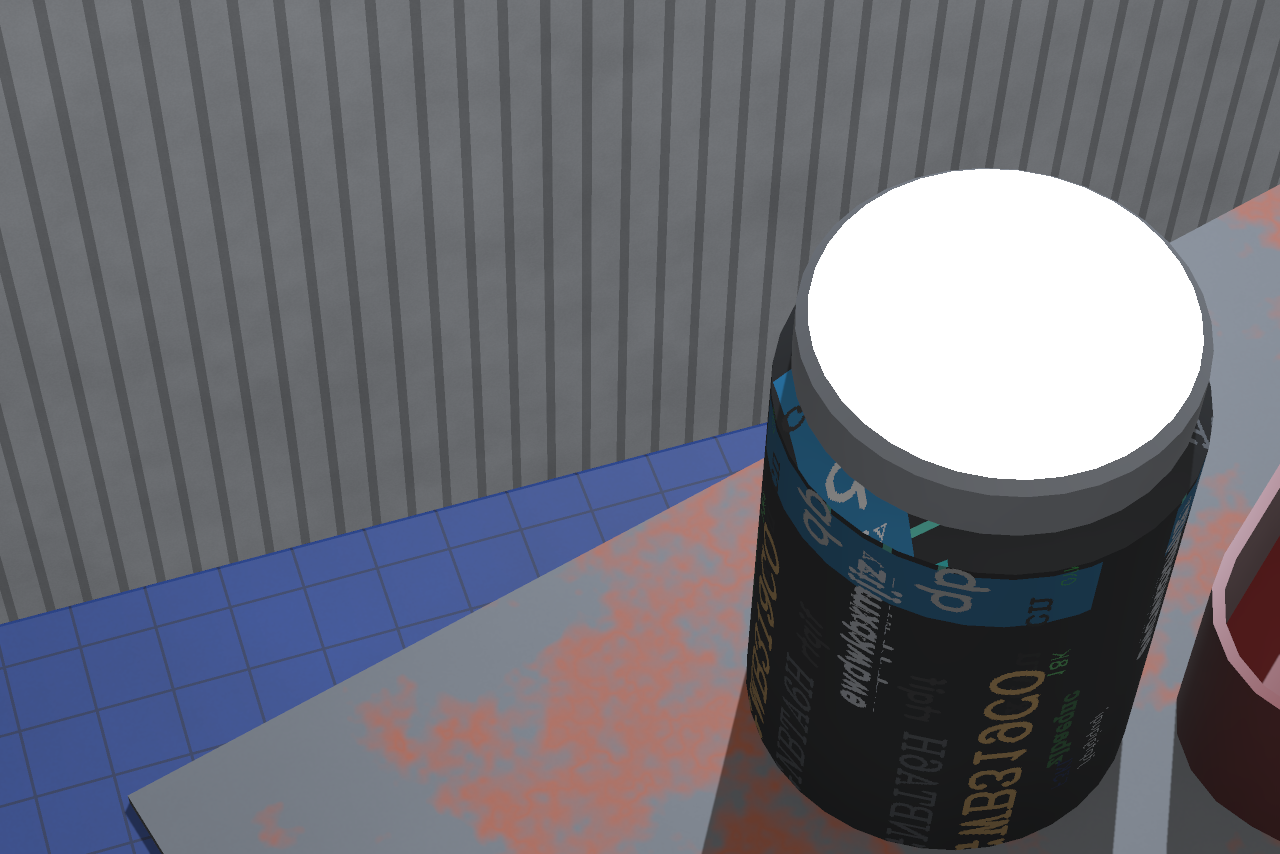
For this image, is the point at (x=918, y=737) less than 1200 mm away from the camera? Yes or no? Yes
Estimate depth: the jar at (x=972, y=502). 471 mm
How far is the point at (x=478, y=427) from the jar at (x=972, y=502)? 759 mm
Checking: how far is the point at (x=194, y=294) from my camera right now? 1095 mm
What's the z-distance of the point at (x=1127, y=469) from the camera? 472 mm
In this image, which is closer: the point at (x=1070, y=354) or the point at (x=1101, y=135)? The point at (x=1070, y=354)
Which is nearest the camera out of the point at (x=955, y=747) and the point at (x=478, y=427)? The point at (x=955, y=747)
